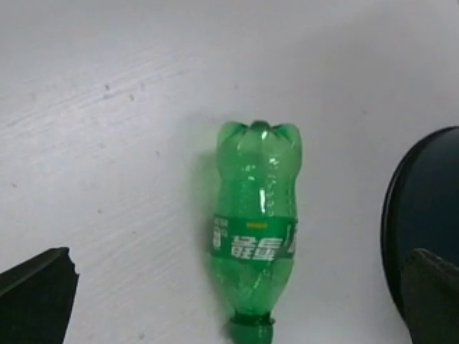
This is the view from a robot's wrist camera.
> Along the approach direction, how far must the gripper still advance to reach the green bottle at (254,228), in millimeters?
133 millimetres
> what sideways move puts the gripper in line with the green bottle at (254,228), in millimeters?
right: 4 millimetres
